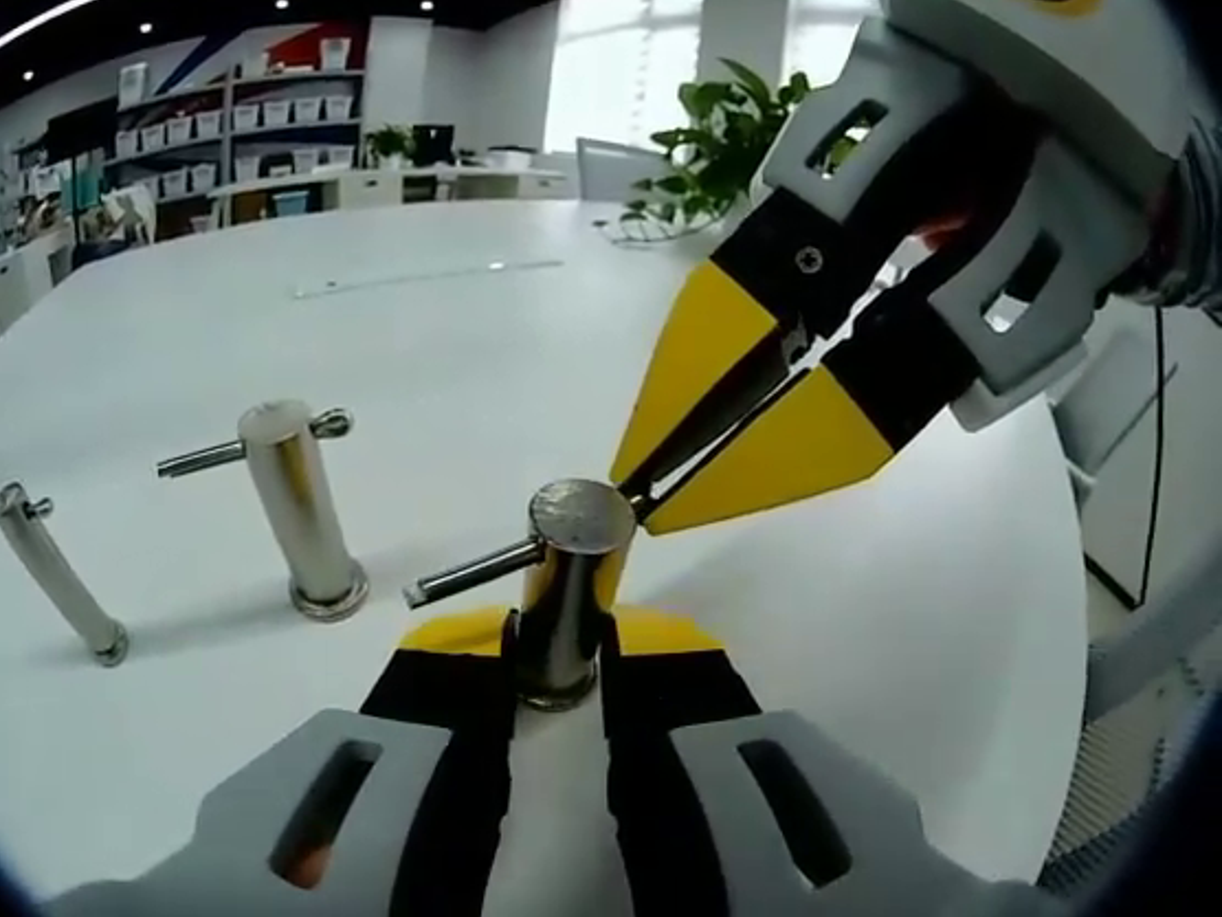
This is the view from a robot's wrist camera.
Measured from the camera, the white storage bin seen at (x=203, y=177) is 3250 millimeters away.
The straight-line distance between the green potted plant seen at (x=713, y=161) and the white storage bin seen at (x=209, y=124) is 4899 millimeters.
